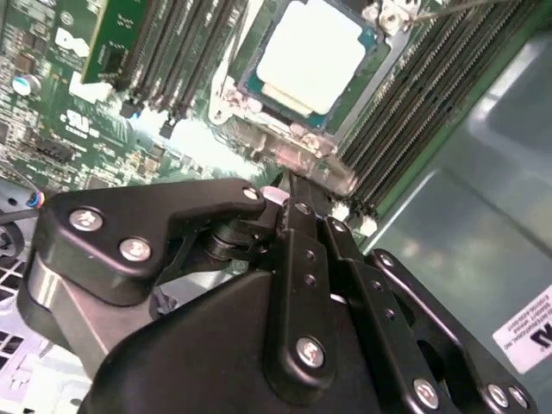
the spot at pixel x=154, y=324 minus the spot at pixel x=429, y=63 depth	-111 millimetres
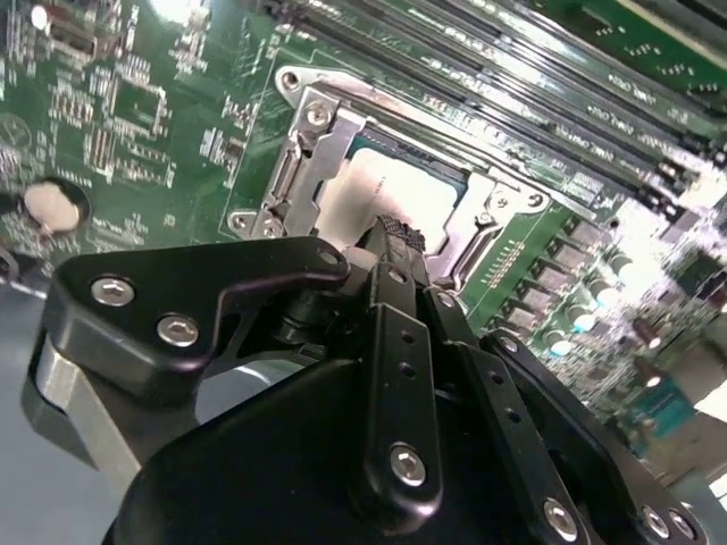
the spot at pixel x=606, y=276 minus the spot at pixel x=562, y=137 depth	27 millimetres
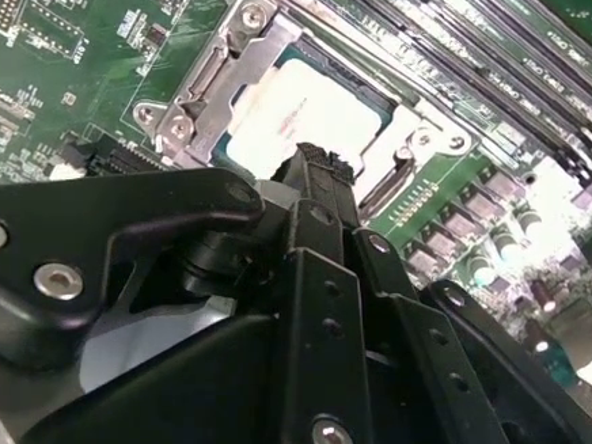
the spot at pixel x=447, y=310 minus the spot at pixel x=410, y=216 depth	-92 millimetres
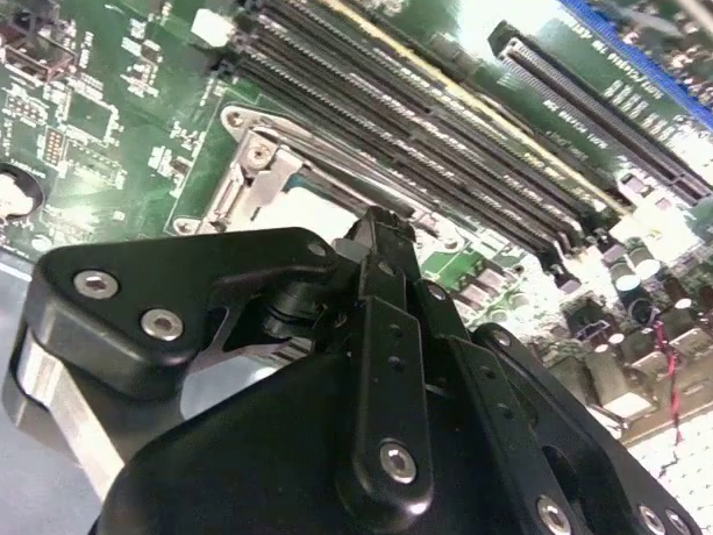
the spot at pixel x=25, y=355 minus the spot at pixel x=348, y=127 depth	-83 millimetres
